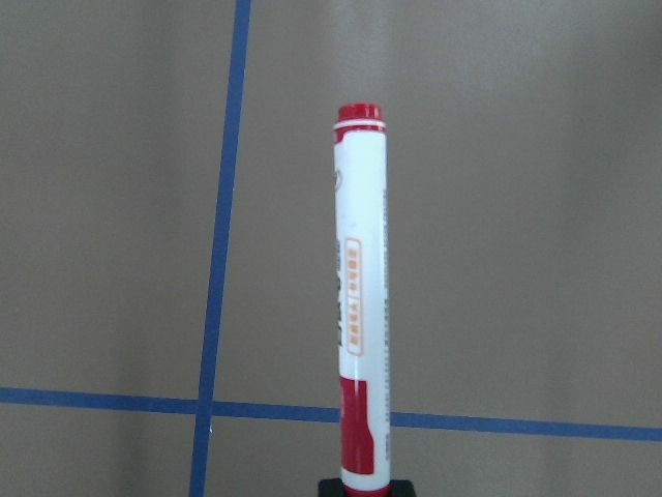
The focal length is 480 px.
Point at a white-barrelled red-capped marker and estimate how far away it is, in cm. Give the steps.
Pixel: (359, 150)
Edges: (338, 300), (387, 299)
Size in pixels = √((387 - 338)² + (300 - 299)²) = 49 px
Physical size ≈ 1.3 cm
Distance from the camera = focal length × physical size / size in pixels = 480 × 1.3 / 49 = 12.7 cm
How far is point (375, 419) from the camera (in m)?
0.13
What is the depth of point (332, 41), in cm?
32.9
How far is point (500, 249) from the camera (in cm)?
34.4
